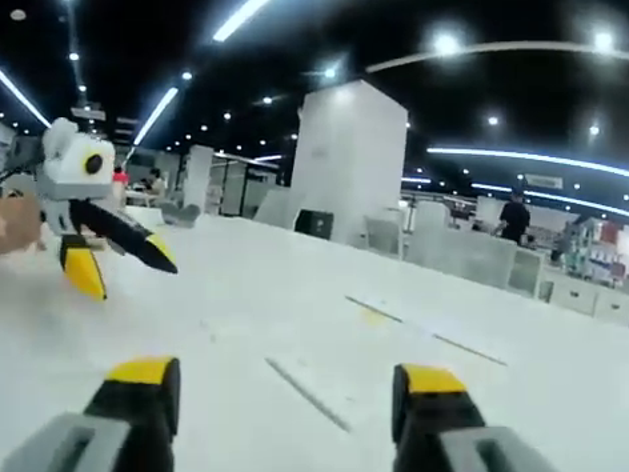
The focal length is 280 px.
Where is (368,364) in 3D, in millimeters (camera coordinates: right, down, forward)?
(53, 120, 240)

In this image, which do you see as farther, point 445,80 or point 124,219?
point 445,80

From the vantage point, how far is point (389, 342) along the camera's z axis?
295mm

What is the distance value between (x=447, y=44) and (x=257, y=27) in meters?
1.875

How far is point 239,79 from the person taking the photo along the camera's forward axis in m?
3.233

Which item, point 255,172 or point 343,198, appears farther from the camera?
point 255,172

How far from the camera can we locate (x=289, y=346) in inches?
10.06

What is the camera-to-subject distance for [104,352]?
161 millimetres

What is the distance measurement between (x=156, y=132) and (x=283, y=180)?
2.842 meters

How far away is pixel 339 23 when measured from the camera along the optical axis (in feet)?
6.882

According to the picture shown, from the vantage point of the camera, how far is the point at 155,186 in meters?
4.185

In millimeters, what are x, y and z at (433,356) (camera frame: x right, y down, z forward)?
(133, 129, 266)

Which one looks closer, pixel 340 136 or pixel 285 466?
pixel 285 466

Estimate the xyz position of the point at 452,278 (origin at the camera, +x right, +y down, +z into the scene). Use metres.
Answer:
(0.405, 0.121, 0.743)

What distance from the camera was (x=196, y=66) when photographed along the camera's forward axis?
289.0 centimetres

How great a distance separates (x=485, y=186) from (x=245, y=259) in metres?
5.343

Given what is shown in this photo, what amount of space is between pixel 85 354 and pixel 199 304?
6.41 inches

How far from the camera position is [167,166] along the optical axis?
4.876 m

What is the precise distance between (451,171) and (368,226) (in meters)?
3.160

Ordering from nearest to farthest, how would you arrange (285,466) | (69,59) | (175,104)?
1. (285,466)
2. (69,59)
3. (175,104)

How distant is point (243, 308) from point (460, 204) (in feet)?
16.689

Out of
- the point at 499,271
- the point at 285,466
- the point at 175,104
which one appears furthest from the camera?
the point at 175,104

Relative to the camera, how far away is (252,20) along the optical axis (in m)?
2.119
